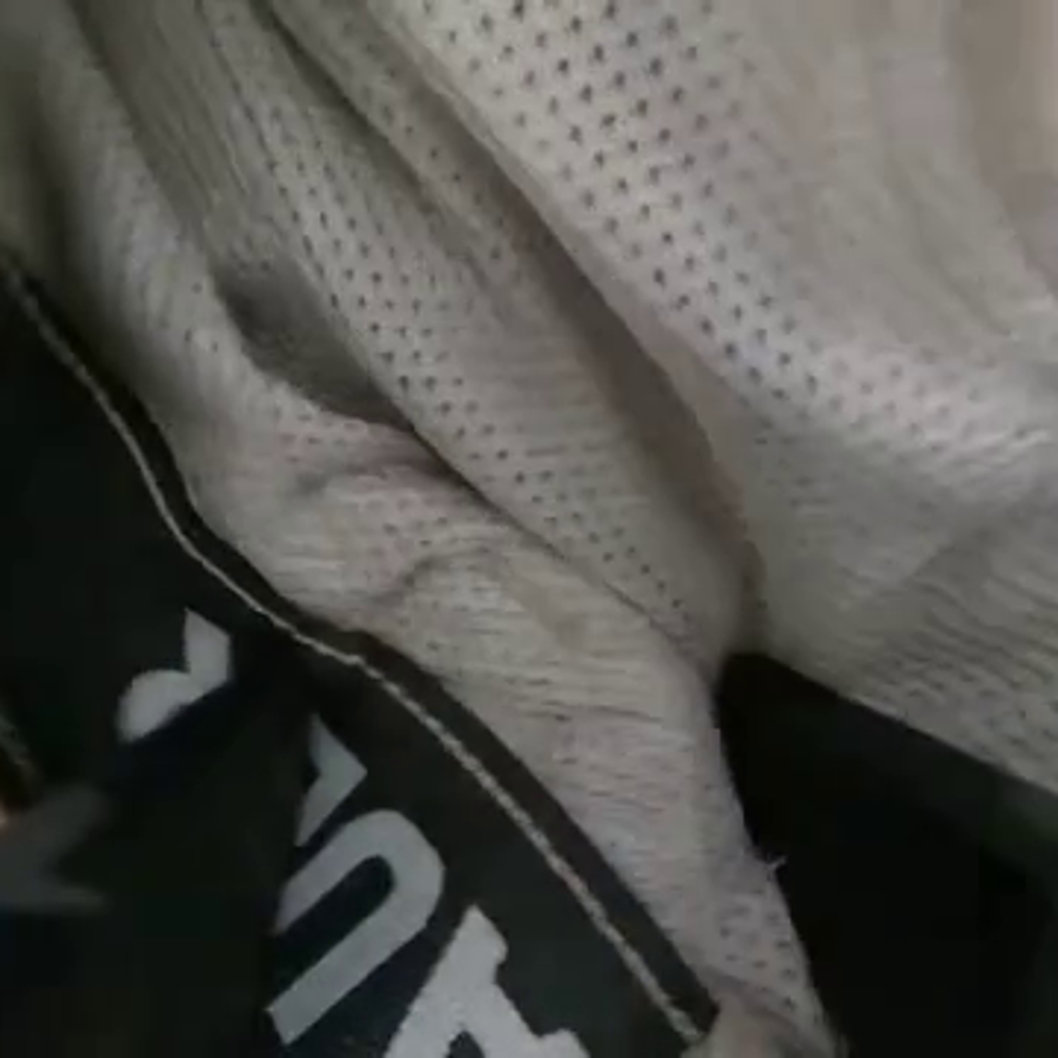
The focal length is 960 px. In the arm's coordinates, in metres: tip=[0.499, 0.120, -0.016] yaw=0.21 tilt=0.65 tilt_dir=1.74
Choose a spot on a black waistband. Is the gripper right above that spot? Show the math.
Black waistband: at (354, 880)
Going straight down, the gripper lands at: (516, 695)
Error right in the image ≈ -0.018 m
Error up in the image ≈ -0.020 m
Image right, in the arm's axes = (cos(yaw), sin(yaw)) = (cos(0.21), sin(0.21)) = (0.978, 0.208)
Image up, in the arm's axes = (-sin(yaw), cos(yaw)) = (-0.208, 0.978)
Move = error right * image right + error up * image up = -0.018 * (0.978, 0.208) + (-0.020) * (-0.208, 0.978) = (-0.013, -0.023) m
New position = tip + move = (0.499, 0.120) + (-0.013, -0.023) = (0.486, 0.097) m
Length of the move = sqrt((-0.013)^2 + (-0.023)^2) = 0.026 m
Lined up (within 0.02 m)? 0.026 >= 0.02, so no
